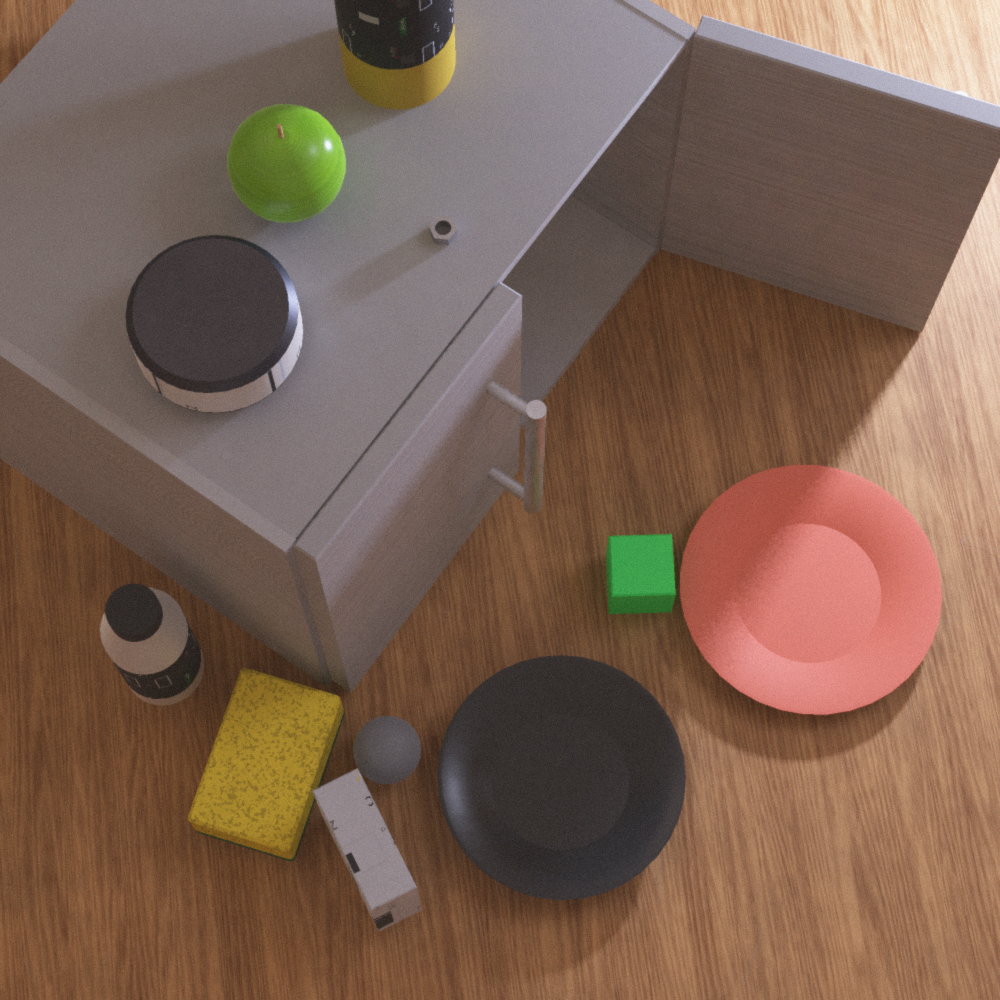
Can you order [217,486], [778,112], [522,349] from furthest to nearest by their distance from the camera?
[522,349] > [778,112] > [217,486]

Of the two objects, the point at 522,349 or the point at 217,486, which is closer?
the point at 217,486

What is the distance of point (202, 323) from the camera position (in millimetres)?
1048

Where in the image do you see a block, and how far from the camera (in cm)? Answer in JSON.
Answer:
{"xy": [640, 574], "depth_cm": 127.1}

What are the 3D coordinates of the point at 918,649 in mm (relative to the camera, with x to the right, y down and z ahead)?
(250, 89, 1280)

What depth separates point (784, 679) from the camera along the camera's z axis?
4.191 ft

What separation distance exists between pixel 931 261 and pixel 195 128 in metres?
0.447

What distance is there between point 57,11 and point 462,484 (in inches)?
18.94

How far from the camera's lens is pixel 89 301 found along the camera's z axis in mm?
1091

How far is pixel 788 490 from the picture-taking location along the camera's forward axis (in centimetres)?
131.7

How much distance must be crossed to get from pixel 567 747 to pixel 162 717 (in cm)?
24.3

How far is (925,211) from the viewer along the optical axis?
1226 mm

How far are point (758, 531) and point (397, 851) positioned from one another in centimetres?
30.9

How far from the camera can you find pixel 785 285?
4.490 ft

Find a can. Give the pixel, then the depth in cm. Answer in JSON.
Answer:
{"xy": [214, 323], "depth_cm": 104.8}

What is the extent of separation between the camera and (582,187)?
1.369 metres

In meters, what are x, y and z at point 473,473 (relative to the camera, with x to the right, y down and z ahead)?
(-0.015, -0.015, 1.228)

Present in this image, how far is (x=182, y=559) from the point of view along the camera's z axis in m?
1.233

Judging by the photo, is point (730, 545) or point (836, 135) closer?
point (836, 135)
